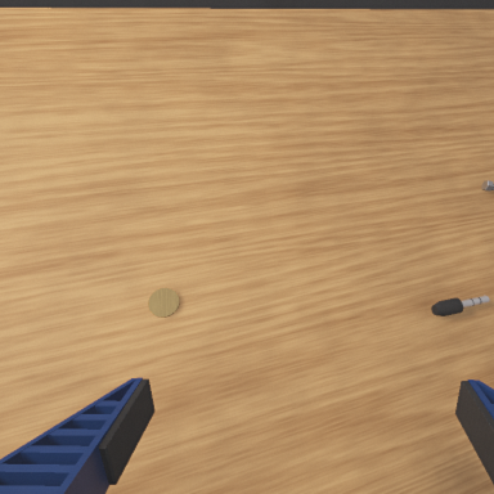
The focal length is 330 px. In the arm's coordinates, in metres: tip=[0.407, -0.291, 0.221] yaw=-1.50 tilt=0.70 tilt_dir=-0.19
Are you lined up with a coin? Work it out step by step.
Coin: at (164, 302)
Going straight down, the gripper lands at: (263, 378)
Error right in the image: about -0.073 m
Error up in the image: about 0.050 m
Image right, in the arm's axes = (cos(yaw), sin(yaw)) = (cos(-1.50), sin(-1.50)) = (0.071, -0.997)
Image up, in the arm's axes = (-sin(yaw), cos(yaw)) = (0.997, 0.071)
Move = error right * image right + error up * image up = -0.073 * (0.071, -0.997) + 0.050 * (0.997, 0.071) = (0.045, 0.076) m
Target = tip + move = (0.407, -0.291) + (0.045, 0.076) = (0.452, -0.215) m
Length of the move = sqrt(0.045^2 + 0.076^2) = 0.088 m
Lined up (within 0.02 m)? 0.088 >= 0.02, so no
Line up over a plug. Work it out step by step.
Plug: at (456, 305)
Going straight down, the gripper lands at: (263, 378)
Error right in the image: about 0.152 m
Error up in the image: about 0.054 m
Image right, in the arm's axes = (cos(yaw), sin(yaw)) = (cos(-1.50), sin(-1.50)) = (0.071, -0.997)
Image up, in the arm's axes = (-sin(yaw), cos(yaw)) = (0.997, 0.071)
Move = error right * image right + error up * image up = 0.152 * (0.071, -0.997) + 0.054 * (0.997, 0.071) = (0.065, -0.148) m
Target = tip + move = (0.407, -0.291) + (0.065, -0.148) = (0.472, -0.439) m
Length of the move = sqrt(0.065^2 + (-0.148)^2) = 0.162 m
Lined up to begin with (within 0.02 m)? 0.162 >= 0.02, so no
